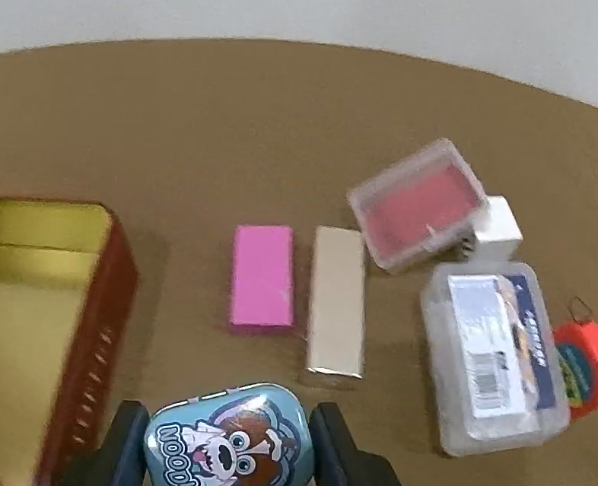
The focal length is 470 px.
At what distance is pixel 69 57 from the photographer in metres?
0.382

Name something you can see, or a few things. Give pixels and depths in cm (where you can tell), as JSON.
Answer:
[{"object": "beige box", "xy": [338, 307], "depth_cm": 23.2}, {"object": "labelled clear box", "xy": [496, 360]}, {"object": "red tape measure", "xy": [589, 368], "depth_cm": 17.7}, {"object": "blue tin", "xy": [231, 461], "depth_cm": 9.5}, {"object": "table", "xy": [203, 136], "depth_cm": 31.9}, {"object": "pink block", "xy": [262, 277], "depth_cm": 24.3}]

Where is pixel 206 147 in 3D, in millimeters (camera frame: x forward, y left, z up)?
(312, 62, 67)

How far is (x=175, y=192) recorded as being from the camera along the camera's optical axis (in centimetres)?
28.9

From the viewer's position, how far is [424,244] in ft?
0.795

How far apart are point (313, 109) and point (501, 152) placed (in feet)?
0.482

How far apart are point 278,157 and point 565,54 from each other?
291 mm

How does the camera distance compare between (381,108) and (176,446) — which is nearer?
(176,446)

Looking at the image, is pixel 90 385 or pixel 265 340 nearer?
pixel 90 385

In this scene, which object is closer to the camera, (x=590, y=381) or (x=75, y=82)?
(x=590, y=381)

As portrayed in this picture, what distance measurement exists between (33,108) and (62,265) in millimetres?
181

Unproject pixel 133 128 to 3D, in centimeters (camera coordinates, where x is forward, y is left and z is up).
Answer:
(32.3, 12.0, 8.8)

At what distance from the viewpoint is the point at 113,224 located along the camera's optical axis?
21.1 cm

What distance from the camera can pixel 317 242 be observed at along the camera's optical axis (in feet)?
0.826

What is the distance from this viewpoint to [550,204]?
30.3 centimetres

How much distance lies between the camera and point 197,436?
0.097 metres

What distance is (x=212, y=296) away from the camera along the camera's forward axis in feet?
0.812

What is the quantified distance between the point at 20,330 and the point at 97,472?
0.182 meters
